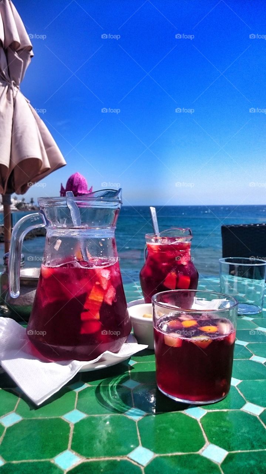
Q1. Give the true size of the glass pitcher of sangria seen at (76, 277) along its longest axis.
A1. Roughly 189 millimeters at its longest.

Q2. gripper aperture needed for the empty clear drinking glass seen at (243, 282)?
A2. I'd say 83 millimeters.

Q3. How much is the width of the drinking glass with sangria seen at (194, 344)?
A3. 80 millimeters wide.

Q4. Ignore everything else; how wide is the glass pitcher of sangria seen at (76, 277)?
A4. Around 128 millimeters, I'd say.

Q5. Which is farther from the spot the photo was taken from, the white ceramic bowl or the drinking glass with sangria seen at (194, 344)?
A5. That would be the white ceramic bowl.

